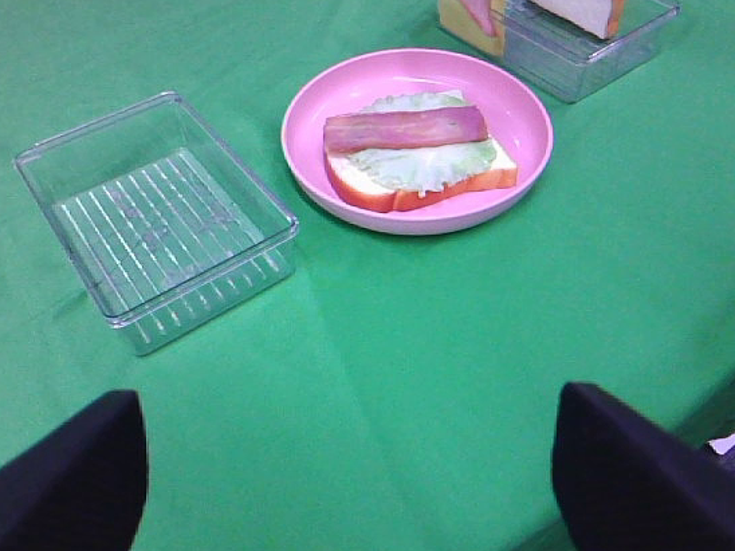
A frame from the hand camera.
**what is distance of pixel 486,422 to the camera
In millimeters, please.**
390 millimeters

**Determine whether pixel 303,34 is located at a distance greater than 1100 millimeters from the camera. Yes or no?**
No

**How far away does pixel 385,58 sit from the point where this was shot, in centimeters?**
57.5 centimeters

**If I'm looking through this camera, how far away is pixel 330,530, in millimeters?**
352 millimeters

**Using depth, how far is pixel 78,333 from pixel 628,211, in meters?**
0.397 meters

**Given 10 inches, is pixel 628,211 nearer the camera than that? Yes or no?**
No

